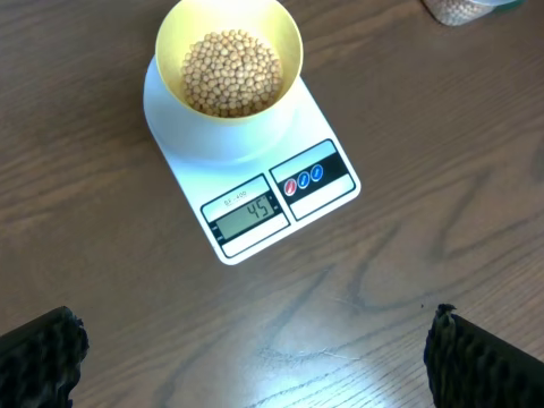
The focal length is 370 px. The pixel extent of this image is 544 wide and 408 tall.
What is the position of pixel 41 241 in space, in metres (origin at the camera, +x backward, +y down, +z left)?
(-0.341, 0.036, 0.220)

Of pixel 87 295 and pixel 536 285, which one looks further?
pixel 536 285

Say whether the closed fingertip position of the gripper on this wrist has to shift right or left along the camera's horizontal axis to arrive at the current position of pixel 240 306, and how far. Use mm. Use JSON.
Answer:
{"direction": "left", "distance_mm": 25}

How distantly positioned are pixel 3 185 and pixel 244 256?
0.24 meters

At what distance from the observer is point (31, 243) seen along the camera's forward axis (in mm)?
340

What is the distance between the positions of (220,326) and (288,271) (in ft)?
0.27

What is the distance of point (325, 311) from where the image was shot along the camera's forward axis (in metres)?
0.35

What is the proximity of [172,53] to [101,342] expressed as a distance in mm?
268

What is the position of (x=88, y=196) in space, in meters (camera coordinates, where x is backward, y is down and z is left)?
(-0.351, -0.007, 0.178)

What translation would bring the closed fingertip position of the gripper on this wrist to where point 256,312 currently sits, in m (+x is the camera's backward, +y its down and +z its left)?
(-0.249, 0.067, 0.010)

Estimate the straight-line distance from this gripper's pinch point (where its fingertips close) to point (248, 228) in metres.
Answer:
0.24

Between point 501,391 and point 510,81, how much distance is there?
42.2 cm

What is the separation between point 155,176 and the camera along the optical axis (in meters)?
0.36

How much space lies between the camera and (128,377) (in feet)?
1.07

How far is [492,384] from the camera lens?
0.08m

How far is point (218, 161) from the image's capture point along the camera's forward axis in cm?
32.9

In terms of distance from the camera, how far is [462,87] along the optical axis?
394mm

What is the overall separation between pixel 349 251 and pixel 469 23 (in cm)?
28.5

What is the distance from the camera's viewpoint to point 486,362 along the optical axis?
7.8 centimetres

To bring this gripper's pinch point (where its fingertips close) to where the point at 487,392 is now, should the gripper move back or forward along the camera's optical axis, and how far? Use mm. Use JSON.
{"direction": "back", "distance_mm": 17}

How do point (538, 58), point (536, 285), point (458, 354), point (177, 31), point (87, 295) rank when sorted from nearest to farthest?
1. point (458, 354)
2. point (177, 31)
3. point (87, 295)
4. point (536, 285)
5. point (538, 58)

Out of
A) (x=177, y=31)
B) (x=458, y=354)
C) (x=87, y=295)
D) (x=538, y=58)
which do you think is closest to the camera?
(x=458, y=354)

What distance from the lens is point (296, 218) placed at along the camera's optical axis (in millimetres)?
345

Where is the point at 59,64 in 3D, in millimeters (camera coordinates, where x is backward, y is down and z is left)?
(-370, -145, 220)

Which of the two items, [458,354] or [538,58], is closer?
[458,354]

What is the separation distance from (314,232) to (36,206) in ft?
0.89

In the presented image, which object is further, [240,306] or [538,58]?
[538,58]
